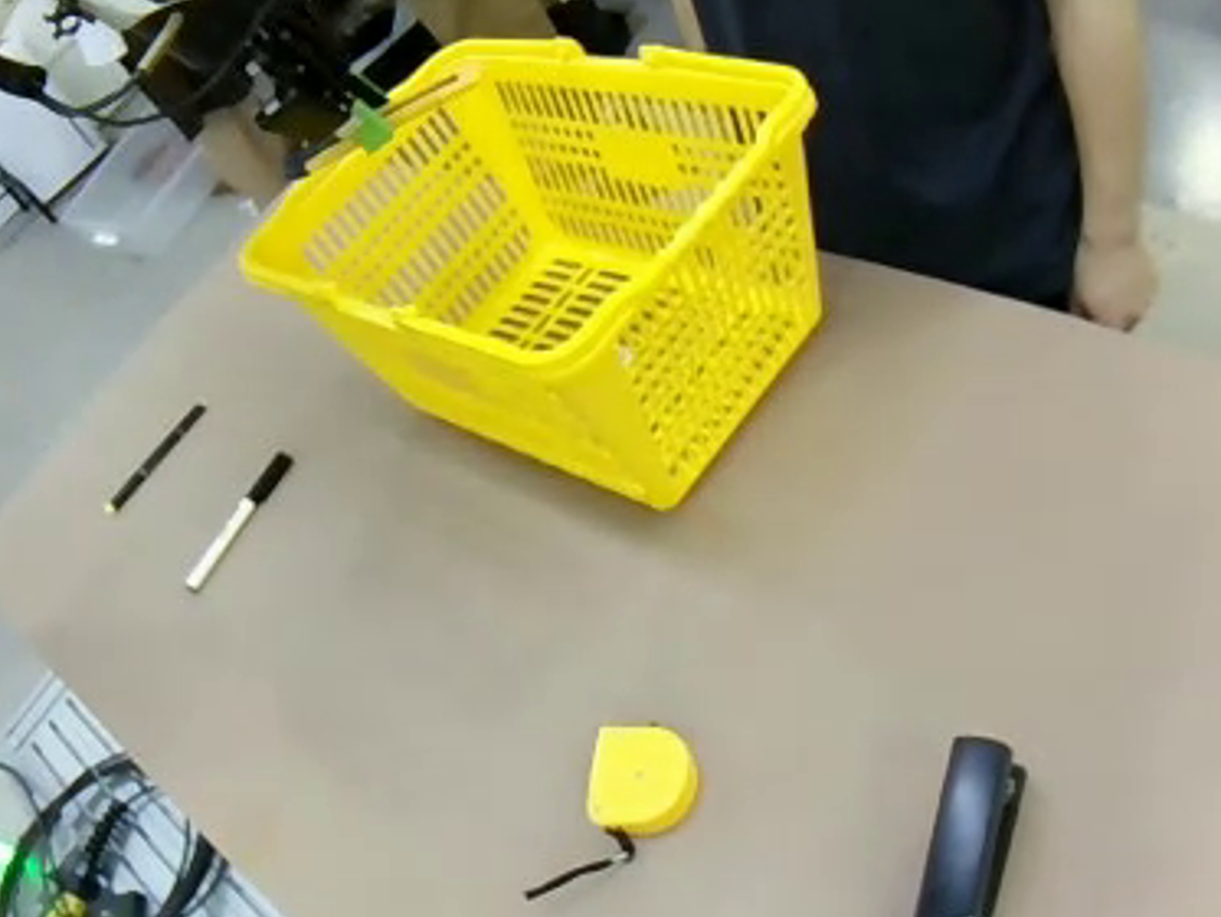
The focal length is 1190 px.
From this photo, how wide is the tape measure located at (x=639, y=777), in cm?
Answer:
About 6.2 centimetres, judging by the image.
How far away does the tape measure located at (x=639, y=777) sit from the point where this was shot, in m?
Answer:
That's 0.641 metres.
